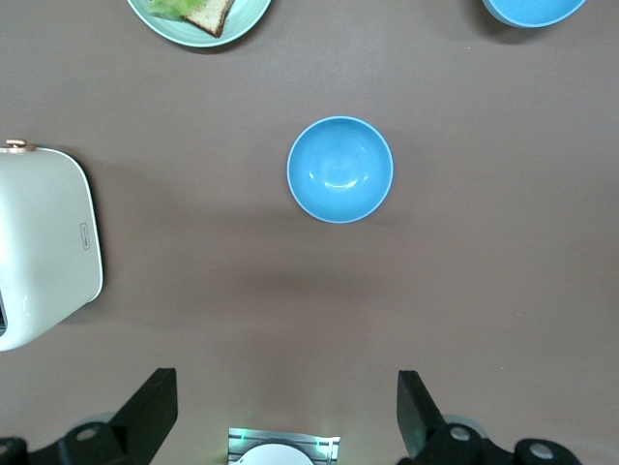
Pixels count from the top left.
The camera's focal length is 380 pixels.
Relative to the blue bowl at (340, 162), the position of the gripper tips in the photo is lower.
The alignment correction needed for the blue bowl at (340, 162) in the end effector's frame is 4.9 cm to the right and 13.3 cm up.
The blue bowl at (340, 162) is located 39.0 cm from the end effector's fingertips.
